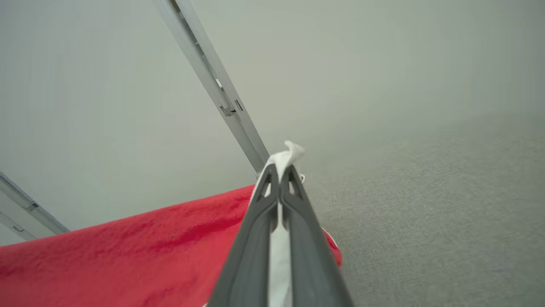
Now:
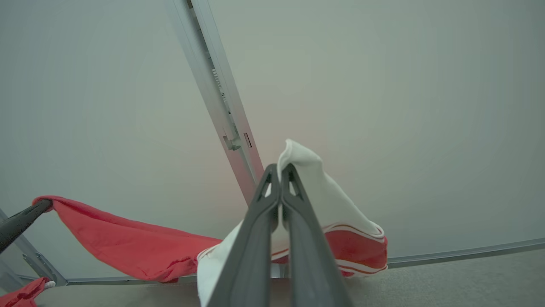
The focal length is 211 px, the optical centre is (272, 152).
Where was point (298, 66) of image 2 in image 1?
[265, 41]
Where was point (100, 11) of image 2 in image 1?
[108, 25]
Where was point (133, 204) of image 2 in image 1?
[158, 177]
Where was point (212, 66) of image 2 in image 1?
[201, 53]
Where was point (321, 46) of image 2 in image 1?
[278, 23]
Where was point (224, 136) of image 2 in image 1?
[220, 106]
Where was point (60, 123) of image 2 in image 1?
[87, 121]
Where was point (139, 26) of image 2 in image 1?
[141, 32]
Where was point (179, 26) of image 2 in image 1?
[172, 27]
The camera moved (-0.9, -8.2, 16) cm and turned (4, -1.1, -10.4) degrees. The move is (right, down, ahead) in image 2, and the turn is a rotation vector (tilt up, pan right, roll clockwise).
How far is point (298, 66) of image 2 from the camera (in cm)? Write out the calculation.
Same point in image 1: (265, 41)
Lens distortion: small
With the camera's turn undone = (265, 41) rotated by (-4, 1.1, 10.4) degrees = (287, 60)
Disparity in x = 287 - 298 = -11 px
Pixels from centre = 287 - 272 = 15 px
Depth = (focal length × move right - pixels from centre × move ahead) / disparity = (211 × (-0.9) - 15 × 16) / (-11) = (-189.9 - 240) / (-11) = -429.9 / (-11) = 39.1 cm
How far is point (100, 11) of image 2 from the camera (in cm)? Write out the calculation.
Same point in image 1: (108, 25)
Lens distortion: too large to triangulate
Depth ≈ 40.9 cm
